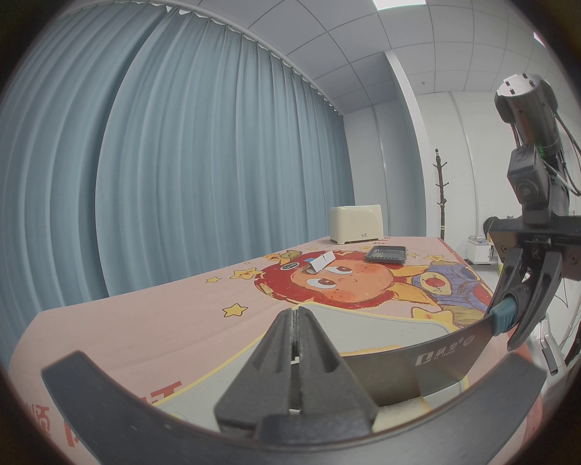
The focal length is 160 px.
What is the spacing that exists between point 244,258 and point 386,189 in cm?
262.0

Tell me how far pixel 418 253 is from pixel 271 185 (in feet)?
3.69

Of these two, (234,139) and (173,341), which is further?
(234,139)

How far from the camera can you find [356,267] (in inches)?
13.87

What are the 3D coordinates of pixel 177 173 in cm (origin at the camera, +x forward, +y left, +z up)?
(70.4, 61.1, 31.6)

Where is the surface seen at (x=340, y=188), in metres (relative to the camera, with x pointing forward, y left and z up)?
(2.350, -0.763, 0.679)

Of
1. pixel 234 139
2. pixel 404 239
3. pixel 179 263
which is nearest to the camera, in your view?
pixel 404 239

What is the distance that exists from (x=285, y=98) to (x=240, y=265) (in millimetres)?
1794

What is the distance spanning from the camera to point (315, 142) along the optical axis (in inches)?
71.67

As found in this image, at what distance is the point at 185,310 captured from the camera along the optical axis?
202 millimetres

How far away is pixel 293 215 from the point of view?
1432 millimetres

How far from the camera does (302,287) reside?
282mm

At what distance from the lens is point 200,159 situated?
0.81 meters

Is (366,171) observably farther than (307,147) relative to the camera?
Yes

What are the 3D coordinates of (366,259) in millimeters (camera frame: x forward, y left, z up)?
(394, -201, -74)

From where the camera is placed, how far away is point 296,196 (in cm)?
148.5

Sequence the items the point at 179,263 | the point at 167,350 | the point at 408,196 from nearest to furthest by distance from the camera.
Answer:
the point at 167,350, the point at 179,263, the point at 408,196

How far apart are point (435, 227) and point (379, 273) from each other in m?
1.59

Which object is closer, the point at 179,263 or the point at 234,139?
the point at 179,263

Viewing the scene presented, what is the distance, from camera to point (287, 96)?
4.587ft

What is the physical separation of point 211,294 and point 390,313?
0.29m

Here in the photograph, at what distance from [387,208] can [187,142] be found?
2.91 metres

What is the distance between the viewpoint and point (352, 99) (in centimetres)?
219.9
